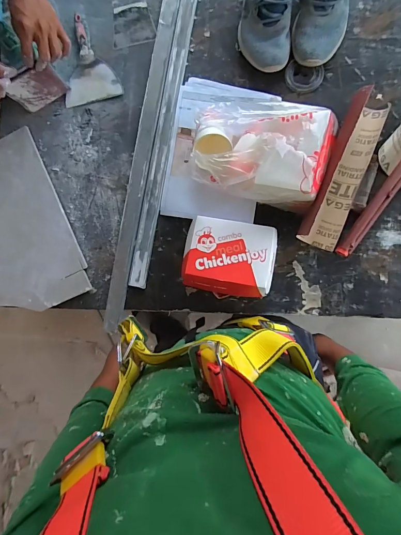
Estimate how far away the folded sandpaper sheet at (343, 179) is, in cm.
61.4
